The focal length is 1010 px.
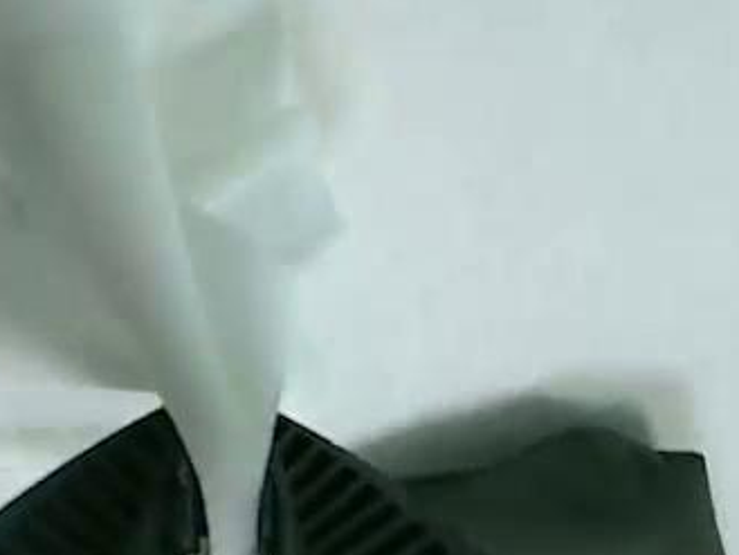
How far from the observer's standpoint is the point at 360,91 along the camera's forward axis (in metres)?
0.197

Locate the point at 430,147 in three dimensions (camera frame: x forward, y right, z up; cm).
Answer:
(20.4, 1.2, 2.6)

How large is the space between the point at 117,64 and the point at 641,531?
143 millimetres

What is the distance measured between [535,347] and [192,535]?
120mm

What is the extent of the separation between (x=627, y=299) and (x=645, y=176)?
0.028m

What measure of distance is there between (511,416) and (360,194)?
64 millimetres

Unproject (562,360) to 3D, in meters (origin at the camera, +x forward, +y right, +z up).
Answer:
(0.229, 0.043, -0.018)

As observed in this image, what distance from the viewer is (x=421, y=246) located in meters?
0.211

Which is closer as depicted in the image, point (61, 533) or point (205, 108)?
point (61, 533)

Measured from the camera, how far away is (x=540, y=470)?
0.219 m

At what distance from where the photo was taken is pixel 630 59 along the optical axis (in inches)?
8.18

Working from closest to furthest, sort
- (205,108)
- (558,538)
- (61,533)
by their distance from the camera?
(61,533)
(205,108)
(558,538)

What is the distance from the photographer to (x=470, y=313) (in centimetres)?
21.9

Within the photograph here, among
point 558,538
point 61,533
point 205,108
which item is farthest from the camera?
point 558,538

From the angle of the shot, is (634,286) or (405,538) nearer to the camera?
(405,538)

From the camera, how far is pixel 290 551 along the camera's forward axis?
10.3cm

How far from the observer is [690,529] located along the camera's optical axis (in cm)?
22.3

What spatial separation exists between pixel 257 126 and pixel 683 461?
0.387 ft

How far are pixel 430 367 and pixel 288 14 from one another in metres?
0.081

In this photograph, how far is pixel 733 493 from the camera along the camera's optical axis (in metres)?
0.253

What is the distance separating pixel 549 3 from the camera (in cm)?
20.0

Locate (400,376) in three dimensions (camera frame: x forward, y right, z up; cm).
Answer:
(22.1, 0.7, -2.1)

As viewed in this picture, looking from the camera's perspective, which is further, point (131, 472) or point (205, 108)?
point (205, 108)
